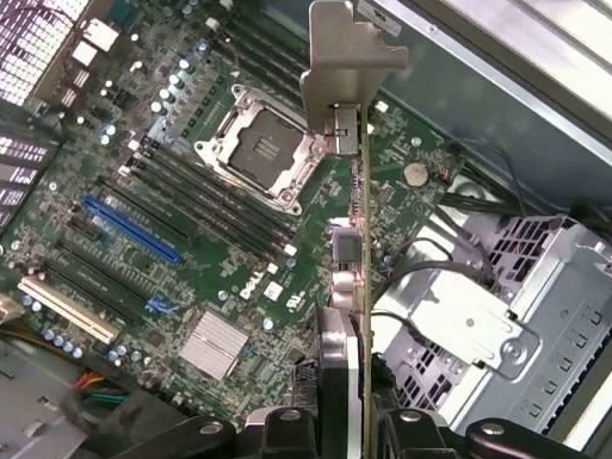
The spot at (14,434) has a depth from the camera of 28.8 centimeters.
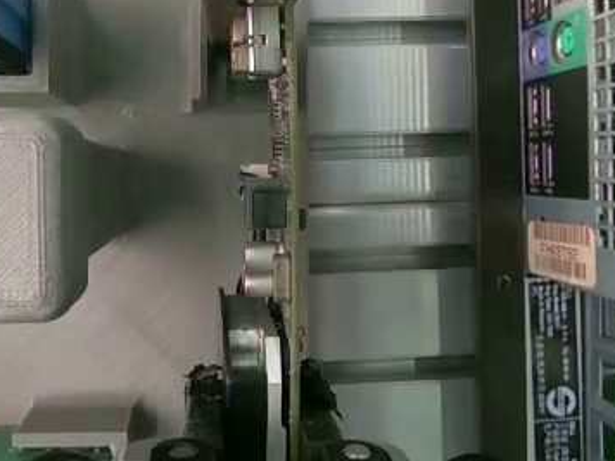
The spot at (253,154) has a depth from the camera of 23.0 centimeters.
